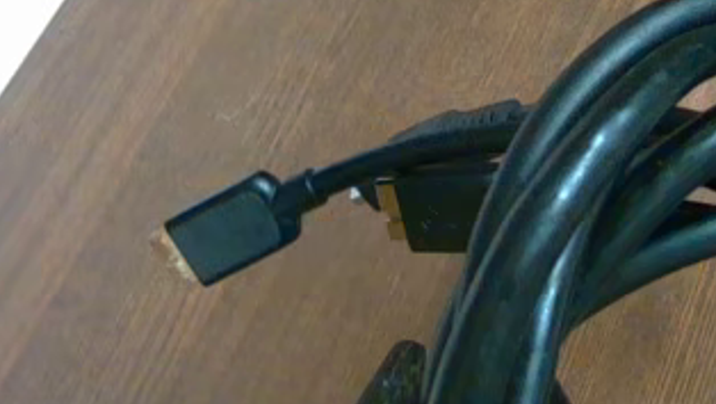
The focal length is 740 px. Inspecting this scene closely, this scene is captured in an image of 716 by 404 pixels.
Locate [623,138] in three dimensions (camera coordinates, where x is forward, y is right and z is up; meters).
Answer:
(0.070, 0.026, 0.006)

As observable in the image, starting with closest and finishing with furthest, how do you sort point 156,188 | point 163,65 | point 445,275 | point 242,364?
point 445,275 → point 242,364 → point 156,188 → point 163,65

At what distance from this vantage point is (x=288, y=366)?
39.2cm

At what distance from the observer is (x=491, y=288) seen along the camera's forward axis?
6.8 cm

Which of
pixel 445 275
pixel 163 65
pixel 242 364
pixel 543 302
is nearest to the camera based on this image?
pixel 543 302

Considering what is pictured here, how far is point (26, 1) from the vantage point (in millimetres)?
561

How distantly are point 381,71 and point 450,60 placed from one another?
0.042 metres

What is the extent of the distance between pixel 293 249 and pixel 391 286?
63 millimetres

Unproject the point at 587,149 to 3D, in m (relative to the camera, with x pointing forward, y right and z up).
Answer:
(0.069, 0.022, 0.005)

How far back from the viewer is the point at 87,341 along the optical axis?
454 mm

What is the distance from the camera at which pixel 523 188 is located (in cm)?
7.2

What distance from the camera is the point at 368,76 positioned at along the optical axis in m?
0.435

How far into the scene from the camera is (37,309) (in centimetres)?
47.8

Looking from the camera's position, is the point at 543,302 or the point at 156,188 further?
the point at 156,188

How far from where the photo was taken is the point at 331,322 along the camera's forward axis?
39.0cm

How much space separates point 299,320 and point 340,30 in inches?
6.93

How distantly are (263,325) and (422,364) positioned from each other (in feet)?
1.076

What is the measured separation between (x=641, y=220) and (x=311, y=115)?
37.7cm

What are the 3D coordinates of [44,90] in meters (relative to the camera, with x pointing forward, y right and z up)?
(0.552, -0.216, 0.080)

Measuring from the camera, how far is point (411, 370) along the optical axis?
0.283ft

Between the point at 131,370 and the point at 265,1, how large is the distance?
23.8 centimetres

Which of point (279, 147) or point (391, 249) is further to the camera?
point (279, 147)

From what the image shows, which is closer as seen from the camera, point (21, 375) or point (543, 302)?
point (543, 302)
